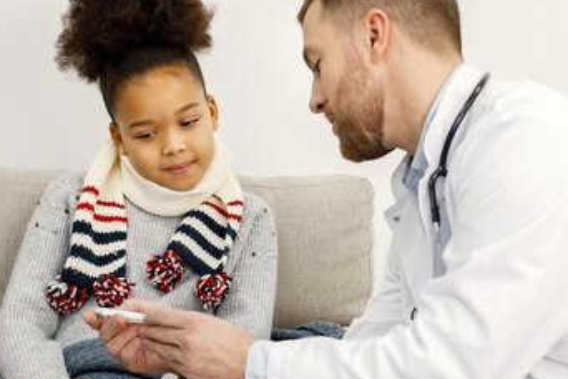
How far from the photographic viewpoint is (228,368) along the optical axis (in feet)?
3.98

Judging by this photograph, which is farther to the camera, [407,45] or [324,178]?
[324,178]

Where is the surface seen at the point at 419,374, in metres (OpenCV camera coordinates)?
(0.16, 0.22, 1.10)

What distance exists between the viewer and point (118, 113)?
1.84 m

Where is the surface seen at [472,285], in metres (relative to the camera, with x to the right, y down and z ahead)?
(0.22, 0.11, 1.09)

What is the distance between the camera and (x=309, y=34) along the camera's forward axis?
1.49 metres

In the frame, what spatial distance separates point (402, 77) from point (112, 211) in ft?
2.30

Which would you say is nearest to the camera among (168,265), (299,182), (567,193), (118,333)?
(567,193)

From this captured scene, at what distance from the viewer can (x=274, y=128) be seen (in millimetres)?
2380

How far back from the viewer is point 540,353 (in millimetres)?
1117

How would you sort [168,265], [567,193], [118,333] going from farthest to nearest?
[168,265], [118,333], [567,193]

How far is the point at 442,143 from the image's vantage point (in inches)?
52.3

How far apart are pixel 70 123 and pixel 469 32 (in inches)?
40.1

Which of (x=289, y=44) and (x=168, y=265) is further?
(x=289, y=44)

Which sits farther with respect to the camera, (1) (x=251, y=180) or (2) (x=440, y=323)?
(1) (x=251, y=180)

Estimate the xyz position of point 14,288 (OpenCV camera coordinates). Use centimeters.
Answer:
(-49, 18, 178)

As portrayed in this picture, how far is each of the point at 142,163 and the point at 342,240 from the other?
0.49 metres

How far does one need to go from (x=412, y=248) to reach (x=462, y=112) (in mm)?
246

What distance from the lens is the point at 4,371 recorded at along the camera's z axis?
1.69 metres

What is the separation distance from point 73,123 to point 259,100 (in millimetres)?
454

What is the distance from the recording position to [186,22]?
1.87 meters

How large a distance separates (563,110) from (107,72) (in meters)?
0.98

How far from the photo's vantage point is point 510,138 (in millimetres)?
1153
